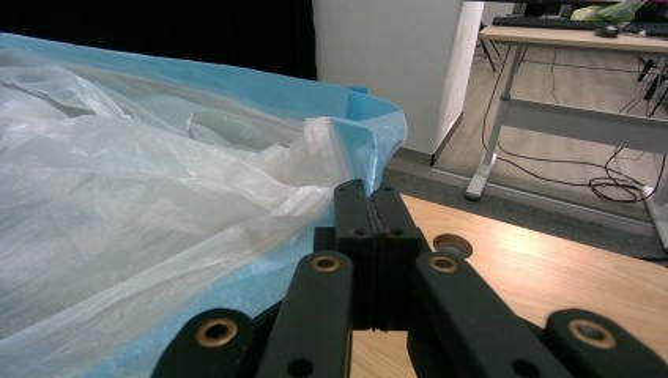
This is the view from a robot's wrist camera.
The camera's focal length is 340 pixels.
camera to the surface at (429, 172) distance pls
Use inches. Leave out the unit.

71.5

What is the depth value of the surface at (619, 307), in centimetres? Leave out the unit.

36.0

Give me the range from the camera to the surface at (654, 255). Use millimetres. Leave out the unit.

1312

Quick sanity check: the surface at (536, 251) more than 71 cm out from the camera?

Nope

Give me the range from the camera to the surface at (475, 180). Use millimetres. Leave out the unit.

1693

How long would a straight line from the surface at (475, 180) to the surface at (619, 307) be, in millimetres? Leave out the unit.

1403

